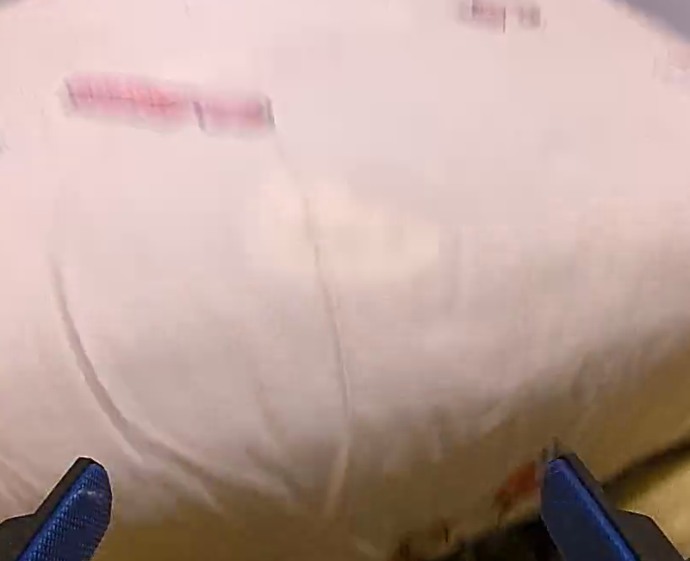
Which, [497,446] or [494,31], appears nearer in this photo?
[497,446]

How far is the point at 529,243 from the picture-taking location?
22.8 centimetres

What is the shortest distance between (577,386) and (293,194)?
0.157 m

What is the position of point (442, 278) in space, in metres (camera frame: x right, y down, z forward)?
(0.039, -0.001, 0.211)

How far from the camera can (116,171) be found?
23.7cm

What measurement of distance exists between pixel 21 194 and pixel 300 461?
18.1 cm

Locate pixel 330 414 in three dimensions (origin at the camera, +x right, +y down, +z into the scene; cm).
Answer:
(-0.5, 4.9, 19.3)

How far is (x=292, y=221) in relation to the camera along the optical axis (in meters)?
0.217

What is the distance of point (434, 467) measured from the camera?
8.69 inches

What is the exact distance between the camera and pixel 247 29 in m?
0.388

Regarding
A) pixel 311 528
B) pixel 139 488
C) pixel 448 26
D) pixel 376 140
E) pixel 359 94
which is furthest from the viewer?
pixel 448 26

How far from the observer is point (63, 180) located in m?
0.231

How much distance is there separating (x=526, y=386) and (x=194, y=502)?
14.5 cm

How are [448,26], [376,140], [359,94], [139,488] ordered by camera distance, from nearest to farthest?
1. [139,488]
2. [376,140]
3. [359,94]
4. [448,26]

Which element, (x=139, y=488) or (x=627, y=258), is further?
(x=627, y=258)

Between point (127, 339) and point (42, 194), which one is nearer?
point (127, 339)

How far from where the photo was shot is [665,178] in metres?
0.275

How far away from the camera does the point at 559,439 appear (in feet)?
0.831

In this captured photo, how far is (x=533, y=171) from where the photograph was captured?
0.261 meters

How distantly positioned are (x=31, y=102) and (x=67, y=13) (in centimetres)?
23.5

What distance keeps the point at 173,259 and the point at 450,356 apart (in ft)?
0.376

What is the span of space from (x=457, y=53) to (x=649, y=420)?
29.7 centimetres

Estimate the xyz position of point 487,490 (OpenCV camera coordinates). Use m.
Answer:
(0.077, 0.111, 0.261)
